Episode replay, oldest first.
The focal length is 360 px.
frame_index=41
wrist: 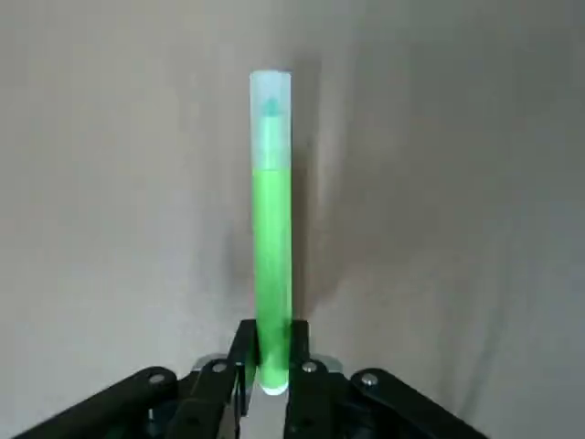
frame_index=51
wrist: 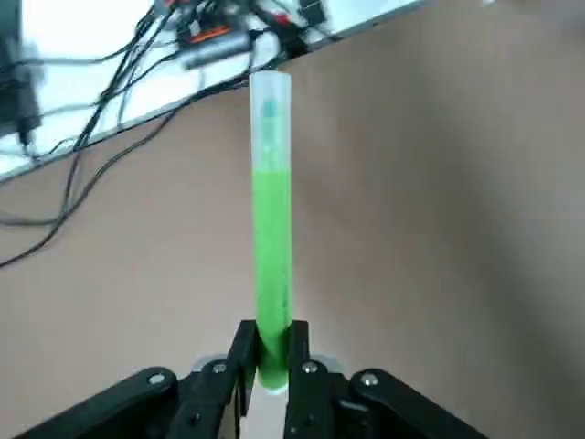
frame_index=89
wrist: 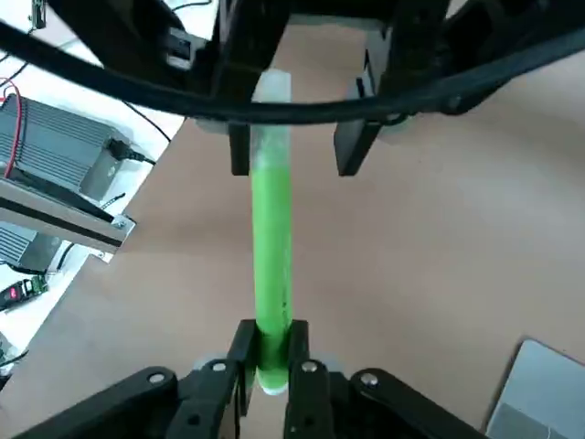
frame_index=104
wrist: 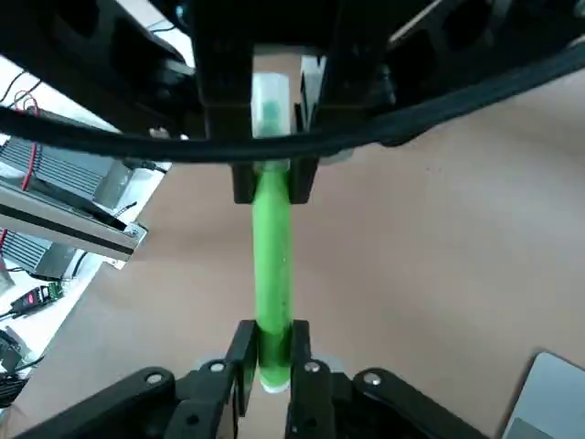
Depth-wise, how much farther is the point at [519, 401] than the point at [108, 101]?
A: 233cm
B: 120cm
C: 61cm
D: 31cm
D: 31cm
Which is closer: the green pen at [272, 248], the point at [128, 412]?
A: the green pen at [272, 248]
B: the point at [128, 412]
B: the point at [128, 412]
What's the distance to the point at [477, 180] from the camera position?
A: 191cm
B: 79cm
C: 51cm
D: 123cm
C: 51cm
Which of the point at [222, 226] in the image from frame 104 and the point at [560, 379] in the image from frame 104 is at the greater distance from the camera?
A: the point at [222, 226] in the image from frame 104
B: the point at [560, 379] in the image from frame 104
A: the point at [222, 226] in the image from frame 104
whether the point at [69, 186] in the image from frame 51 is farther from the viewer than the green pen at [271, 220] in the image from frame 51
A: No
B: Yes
B: Yes
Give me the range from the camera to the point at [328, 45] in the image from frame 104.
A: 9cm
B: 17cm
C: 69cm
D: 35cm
A: 9cm
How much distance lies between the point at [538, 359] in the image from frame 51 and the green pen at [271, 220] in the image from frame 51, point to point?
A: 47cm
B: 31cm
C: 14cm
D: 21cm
A: 47cm
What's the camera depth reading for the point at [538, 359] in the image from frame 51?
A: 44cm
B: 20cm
A: 44cm
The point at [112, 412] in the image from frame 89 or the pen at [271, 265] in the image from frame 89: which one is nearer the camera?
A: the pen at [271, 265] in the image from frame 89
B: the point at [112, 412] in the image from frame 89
B: the point at [112, 412] in the image from frame 89
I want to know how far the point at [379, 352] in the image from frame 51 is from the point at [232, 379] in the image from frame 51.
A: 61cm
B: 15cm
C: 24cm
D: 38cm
D: 38cm
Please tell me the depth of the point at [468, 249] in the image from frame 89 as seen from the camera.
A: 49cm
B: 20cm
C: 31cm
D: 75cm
A: 49cm
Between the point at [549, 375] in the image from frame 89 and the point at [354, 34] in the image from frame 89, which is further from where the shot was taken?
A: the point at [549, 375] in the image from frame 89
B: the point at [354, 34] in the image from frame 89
B: the point at [354, 34] in the image from frame 89
